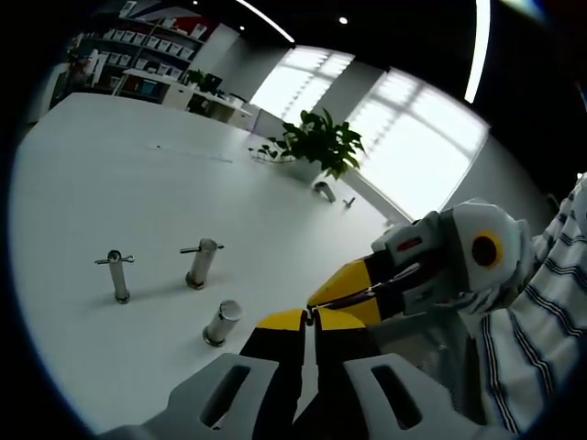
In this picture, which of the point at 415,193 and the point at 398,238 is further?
the point at 415,193

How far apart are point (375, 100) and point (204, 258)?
296.2 cm

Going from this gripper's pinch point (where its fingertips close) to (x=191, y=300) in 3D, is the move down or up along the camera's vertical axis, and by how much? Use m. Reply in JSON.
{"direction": "down", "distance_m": 0.026}

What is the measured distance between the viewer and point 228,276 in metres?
0.243

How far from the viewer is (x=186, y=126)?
58.9cm

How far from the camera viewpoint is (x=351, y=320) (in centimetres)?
9.4

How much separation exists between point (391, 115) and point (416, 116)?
0.364 m

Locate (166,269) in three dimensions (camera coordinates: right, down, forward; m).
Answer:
(-0.168, 0.053, 0.184)

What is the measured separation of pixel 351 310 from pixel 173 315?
0.173 meters

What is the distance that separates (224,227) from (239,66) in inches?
223.45

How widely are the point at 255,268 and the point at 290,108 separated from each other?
349.8cm

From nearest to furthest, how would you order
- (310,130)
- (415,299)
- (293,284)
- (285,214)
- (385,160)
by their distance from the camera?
(415,299) < (293,284) < (285,214) < (310,130) < (385,160)

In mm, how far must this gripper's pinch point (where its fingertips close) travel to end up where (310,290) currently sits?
215

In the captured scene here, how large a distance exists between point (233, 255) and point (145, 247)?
5.32 inches

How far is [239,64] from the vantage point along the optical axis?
12.239 ft

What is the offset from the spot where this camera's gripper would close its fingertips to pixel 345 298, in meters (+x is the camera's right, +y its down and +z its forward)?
(0.023, -0.007, 0.011)

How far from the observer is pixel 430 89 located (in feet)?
5.929

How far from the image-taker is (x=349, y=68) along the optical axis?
2.326 metres

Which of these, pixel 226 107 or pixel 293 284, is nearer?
pixel 293 284

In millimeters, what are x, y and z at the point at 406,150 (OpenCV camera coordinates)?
(1274, -943, 2135)

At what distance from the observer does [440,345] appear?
0.181 metres

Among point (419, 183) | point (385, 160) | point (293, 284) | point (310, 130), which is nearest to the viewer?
point (293, 284)

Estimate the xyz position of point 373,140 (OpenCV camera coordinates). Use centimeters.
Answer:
(89.5, -112.5, 234.1)

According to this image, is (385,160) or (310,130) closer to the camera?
(310,130)

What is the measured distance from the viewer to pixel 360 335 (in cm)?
7.7

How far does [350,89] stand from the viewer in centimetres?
236.3

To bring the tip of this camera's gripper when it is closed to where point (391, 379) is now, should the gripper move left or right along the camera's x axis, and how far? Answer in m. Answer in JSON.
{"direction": "right", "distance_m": 0.025}
